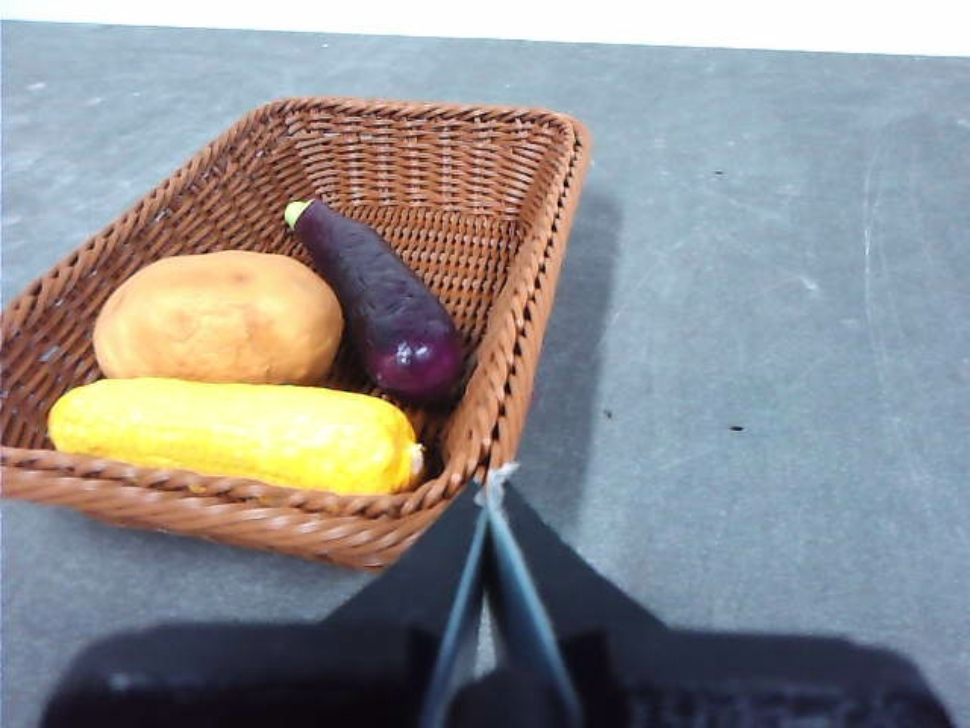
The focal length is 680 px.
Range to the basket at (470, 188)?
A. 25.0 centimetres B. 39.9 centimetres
B

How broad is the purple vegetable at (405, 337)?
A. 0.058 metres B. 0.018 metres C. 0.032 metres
C

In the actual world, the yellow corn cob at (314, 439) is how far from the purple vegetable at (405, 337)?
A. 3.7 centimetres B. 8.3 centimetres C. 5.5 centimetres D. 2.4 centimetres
C

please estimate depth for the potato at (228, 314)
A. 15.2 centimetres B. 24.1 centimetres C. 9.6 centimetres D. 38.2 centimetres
B

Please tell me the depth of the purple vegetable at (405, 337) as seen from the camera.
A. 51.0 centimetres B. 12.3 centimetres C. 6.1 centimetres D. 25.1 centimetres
D

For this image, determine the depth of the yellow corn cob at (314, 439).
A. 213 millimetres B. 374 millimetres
A

